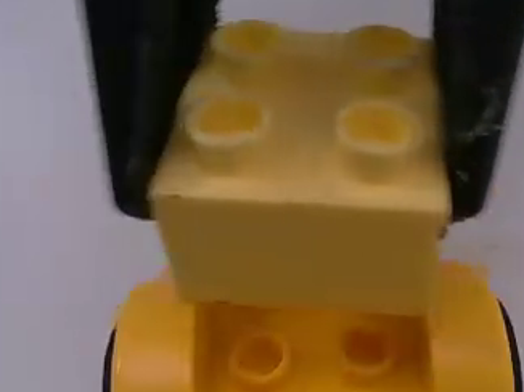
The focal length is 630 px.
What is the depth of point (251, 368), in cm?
9.3
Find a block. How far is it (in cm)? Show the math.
Location: (302, 240)
Edges: (165, 156), (446, 174)
Span in pixels = √((446 - 165)² + (174 - 156)²) = 282 px
True span ≈ 3.2 cm
Depth = focal length × true span / span in pixels = 630 × 3.2 / 282 = 7.1 cm
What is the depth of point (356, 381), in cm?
9.2
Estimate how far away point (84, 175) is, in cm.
15.5
